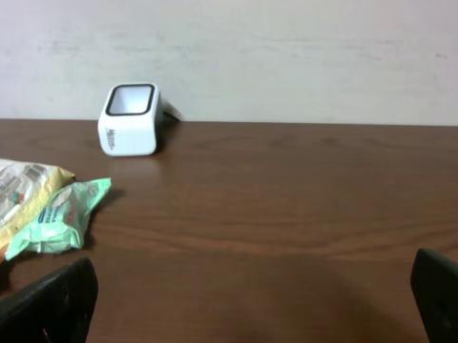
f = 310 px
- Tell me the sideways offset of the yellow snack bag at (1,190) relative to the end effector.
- 26.9 cm left
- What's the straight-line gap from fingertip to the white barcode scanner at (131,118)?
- Roughly 43.1 cm
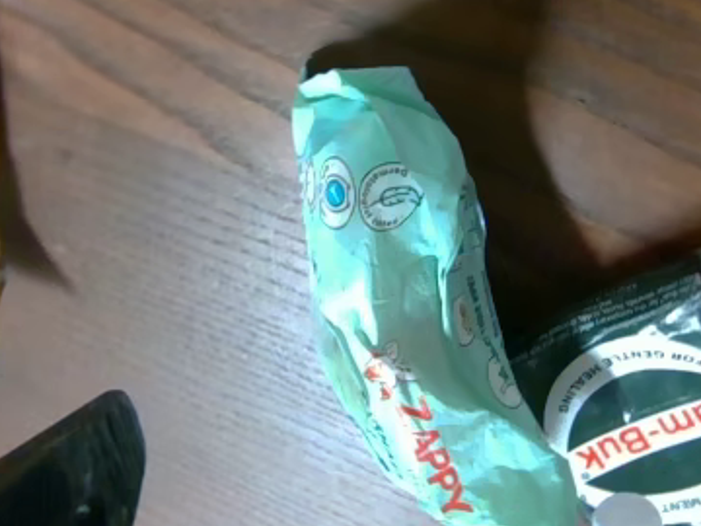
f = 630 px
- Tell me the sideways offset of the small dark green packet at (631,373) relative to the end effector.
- 5.1 cm right
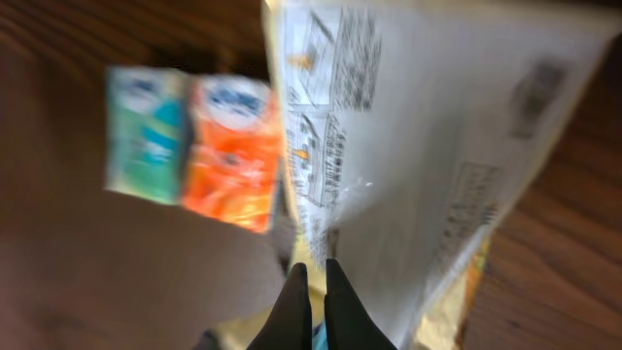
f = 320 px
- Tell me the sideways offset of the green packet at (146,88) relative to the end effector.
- 8.7 cm left
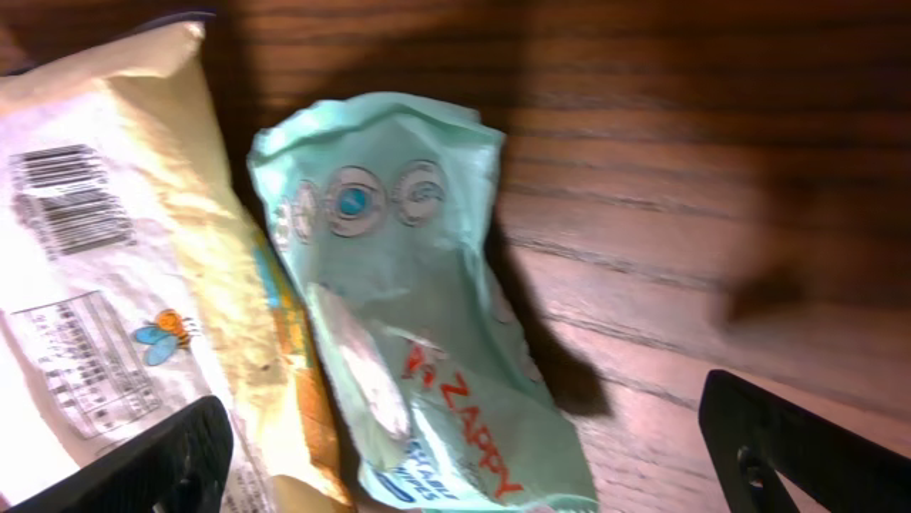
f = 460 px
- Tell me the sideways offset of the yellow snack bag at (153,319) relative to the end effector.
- 8.2 cm left
